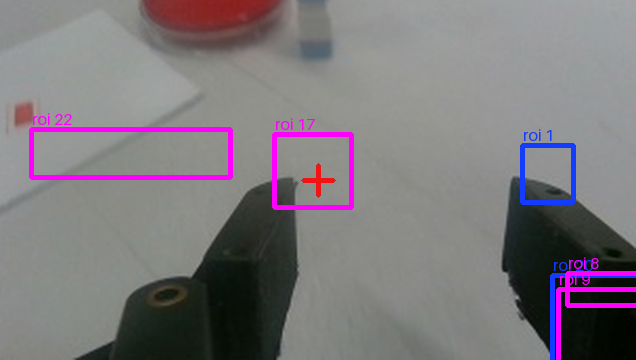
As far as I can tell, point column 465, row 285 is 5.9 inches from the camera.
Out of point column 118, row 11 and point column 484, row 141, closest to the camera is point column 484, row 141.
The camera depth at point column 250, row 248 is 2.9 inches.
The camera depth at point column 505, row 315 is 5.6 inches.
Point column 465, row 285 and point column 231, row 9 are 7.2 inches apart.
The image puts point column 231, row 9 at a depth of 9.6 inches.
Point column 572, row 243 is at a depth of 2.8 inches.
